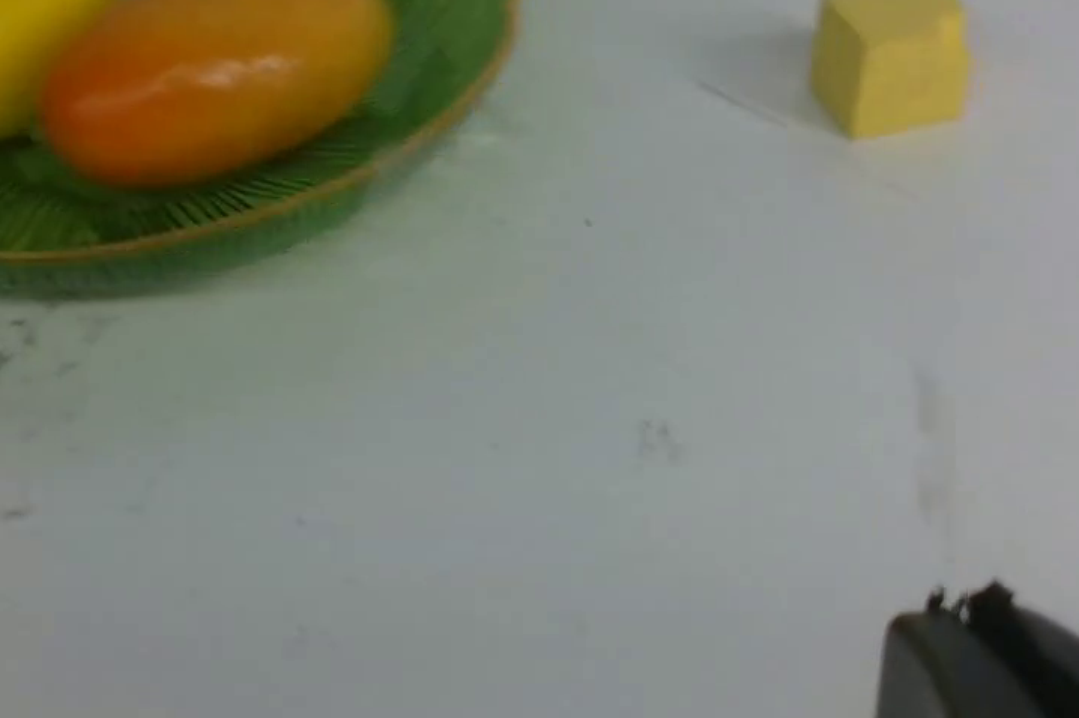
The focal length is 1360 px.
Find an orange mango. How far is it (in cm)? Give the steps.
Pixel: (232, 56)
Endpoints: (42, 117), (392, 23)
Apparent size = √((392 − 42)² + (117 − 23)²) = 362 px
Physical size ≈ 10.7 cm
Depth = focal length × physical size / apparent size = 1360 × 10.7 / 362 = 40.2 cm
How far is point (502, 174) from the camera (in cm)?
42.3
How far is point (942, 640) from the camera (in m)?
0.102
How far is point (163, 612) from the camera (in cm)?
31.5
